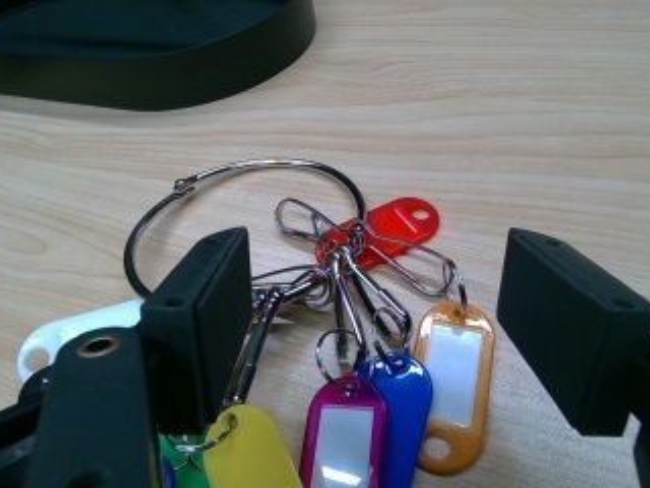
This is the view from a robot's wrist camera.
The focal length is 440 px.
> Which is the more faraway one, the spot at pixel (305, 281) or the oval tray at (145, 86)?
The oval tray at (145, 86) is farther.
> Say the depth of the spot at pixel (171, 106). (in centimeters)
24 centimeters.
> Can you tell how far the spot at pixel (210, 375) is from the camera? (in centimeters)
7 centimeters from the camera.
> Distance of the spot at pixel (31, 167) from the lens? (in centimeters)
I'd estimate 22 centimeters.
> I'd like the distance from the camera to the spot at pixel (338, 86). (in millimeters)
The camera is 230 millimeters from the spot at pixel (338, 86).
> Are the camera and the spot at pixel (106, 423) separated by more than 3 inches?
no
